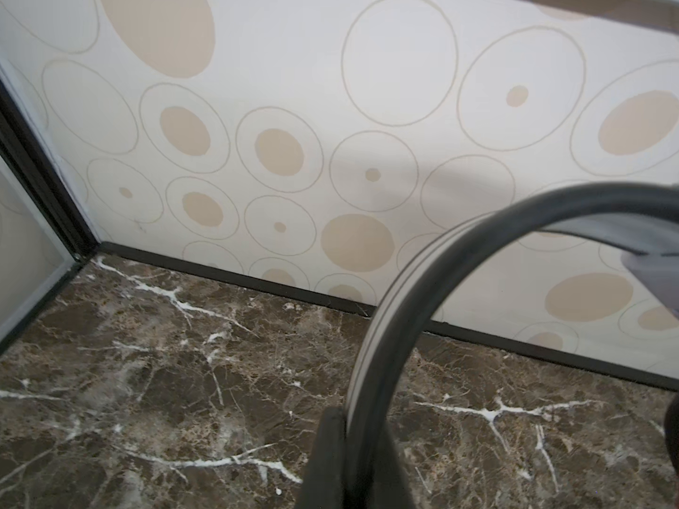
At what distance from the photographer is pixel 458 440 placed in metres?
0.395

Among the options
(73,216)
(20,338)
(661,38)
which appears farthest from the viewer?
(73,216)

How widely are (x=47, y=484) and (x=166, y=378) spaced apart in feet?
0.412

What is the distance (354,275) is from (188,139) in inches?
11.07

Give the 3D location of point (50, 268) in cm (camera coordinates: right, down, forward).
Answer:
(-44.6, 1.9, 50.7)

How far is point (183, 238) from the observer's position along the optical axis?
0.502 metres

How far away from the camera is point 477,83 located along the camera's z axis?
278 millimetres

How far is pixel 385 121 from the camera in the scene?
32.0cm

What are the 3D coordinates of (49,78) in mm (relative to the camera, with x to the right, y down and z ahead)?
(-319, -182, 356)

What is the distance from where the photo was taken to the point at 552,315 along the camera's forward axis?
473 millimetres

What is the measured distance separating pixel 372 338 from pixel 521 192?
0.343 metres

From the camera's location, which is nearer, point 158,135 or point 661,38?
point 661,38

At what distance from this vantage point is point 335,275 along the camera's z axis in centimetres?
50.0

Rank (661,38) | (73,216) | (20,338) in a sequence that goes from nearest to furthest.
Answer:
(661,38), (20,338), (73,216)

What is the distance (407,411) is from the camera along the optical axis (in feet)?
1.342

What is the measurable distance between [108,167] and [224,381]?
306 mm

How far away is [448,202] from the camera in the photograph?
375 millimetres

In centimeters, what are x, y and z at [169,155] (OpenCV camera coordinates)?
(-21.0, -11.6, 39.9)

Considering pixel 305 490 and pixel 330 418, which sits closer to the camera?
pixel 305 490

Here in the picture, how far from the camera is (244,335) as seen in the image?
1.464 feet

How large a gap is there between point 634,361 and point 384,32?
1.991 feet

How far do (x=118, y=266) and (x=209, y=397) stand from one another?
0.247 metres
